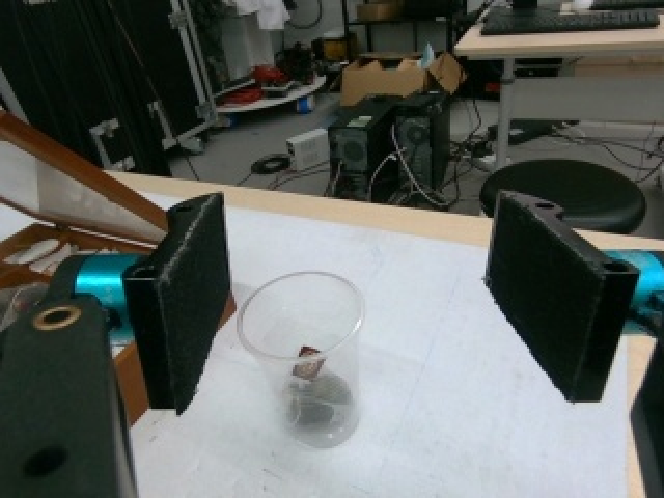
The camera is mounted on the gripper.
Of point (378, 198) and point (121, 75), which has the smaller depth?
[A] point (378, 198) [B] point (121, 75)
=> [B]
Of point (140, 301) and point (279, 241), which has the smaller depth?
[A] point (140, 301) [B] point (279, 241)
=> [A]
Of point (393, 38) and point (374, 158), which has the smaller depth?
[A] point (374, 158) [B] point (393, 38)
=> [A]
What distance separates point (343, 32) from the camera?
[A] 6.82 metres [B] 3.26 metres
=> [B]
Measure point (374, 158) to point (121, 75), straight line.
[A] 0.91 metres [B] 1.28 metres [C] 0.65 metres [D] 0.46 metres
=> [A]
